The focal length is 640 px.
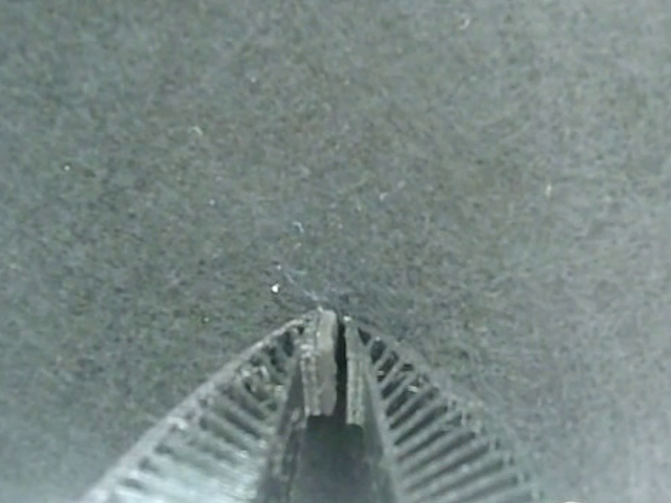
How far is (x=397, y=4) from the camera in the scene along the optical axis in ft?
0.475

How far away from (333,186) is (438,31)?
0.143 ft

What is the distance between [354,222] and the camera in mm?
138

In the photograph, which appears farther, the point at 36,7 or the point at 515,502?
the point at 36,7

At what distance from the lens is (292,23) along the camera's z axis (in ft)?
0.484

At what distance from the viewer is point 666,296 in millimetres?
142

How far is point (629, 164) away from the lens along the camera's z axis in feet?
0.465

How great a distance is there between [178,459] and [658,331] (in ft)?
0.351

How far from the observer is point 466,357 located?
13.6cm

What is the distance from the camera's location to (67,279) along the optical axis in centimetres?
14.3

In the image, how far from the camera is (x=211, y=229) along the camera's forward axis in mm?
140

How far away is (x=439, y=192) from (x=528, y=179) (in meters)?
0.022

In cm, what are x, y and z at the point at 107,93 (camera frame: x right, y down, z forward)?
(-5.1, -3.5, 14.6)

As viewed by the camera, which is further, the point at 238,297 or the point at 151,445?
the point at 238,297

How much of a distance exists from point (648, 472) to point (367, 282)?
7.7cm

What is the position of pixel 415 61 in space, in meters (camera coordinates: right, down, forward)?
(0.018, -0.043, 0.145)

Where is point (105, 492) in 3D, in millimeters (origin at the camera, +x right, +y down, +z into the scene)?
(-30, 32, 88)

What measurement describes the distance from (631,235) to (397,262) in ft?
0.177

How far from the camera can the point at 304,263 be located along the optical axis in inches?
5.45

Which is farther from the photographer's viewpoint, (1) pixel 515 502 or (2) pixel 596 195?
(2) pixel 596 195

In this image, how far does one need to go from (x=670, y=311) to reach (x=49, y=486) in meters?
0.141
